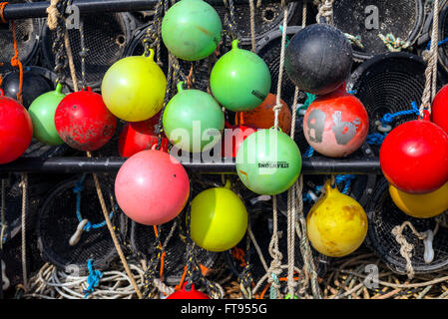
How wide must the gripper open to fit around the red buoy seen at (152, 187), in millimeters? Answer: 199
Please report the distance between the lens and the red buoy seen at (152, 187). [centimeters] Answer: 133
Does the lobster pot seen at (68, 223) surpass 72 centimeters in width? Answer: No
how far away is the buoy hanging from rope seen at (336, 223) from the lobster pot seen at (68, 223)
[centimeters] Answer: 106
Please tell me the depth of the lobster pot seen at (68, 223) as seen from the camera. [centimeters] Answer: 196
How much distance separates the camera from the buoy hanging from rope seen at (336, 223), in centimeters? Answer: 144
